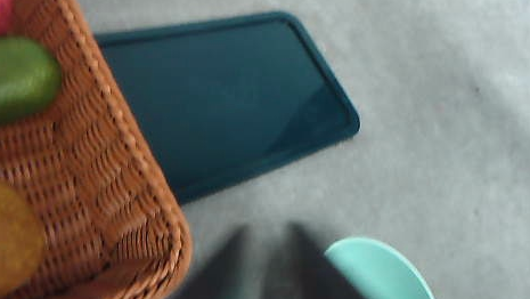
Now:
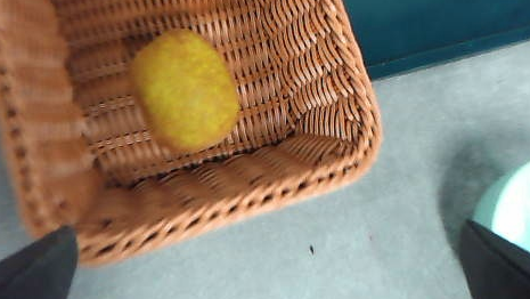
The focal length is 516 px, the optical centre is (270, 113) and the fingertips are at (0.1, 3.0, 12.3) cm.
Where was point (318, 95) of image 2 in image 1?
[129, 221]
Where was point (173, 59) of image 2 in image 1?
out of view
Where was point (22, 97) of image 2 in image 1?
out of view
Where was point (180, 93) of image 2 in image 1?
out of view
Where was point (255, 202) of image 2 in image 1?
out of view
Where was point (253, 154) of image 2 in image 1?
[66, 292]
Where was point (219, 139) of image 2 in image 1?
[24, 280]
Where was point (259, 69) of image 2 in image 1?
[66, 206]
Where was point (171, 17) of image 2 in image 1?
out of view
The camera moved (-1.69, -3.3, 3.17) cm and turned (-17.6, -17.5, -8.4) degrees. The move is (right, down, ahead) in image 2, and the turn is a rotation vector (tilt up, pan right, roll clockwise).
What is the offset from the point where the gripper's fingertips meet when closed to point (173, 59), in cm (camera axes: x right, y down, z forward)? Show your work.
Match in image 1: out of view, so can't triangulate
Depth: about 28.0 cm
Right of the camera = (x - centre x) * depth / focal length = (173 - 270) * 28.0 / 516 = -5.3 cm
Down from the camera = (y - centre y) * depth / focal length = (59 - 113) * 28.0 / 516 = -2.9 cm
Offset = (right, down, depth) - fingertips = (-5.3, -2.9, 28.0) - (0.1, 3.0, 12.3) = (-5.4, -5.9, 15.7) cm
Would closing now pinch that exact spot? no
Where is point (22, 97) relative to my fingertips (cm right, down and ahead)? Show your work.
Match in image 1: out of view, so can't triangulate
Depth: about 25.7 cm
Right of the camera = (x - centre x) * depth / focal length = (22 - 270) * 25.7 / 516 = -12.4 cm
Down from the camera = (y - centre y) * depth / focal length = (97 - 113) * 25.7 / 516 = -0.8 cm
Offset = (right, down, depth) - fingertips = (-12.4, -0.8, 25.7) - (0.1, 3.0, 12.3) = (-12.5, -3.8, 13.4) cm
Would closing now pinch that exact spot? no
